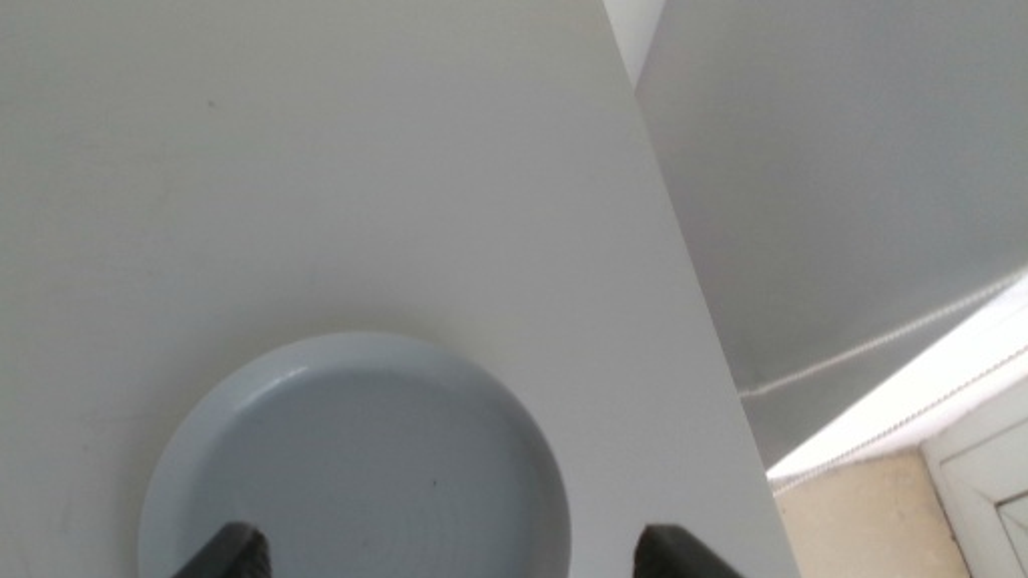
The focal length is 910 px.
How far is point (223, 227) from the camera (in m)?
0.484
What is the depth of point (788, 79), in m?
0.663
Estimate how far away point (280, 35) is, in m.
0.533
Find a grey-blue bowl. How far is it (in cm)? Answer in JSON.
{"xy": [358, 510], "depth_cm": 41.5}
